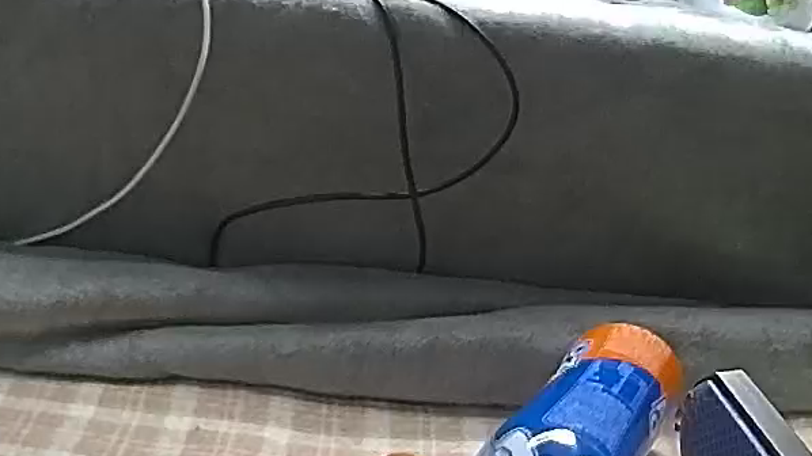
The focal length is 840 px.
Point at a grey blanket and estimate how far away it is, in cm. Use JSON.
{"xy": [330, 333], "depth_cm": 41.4}
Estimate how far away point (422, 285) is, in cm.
43.3
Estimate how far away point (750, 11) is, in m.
0.508
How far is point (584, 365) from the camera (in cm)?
35.7
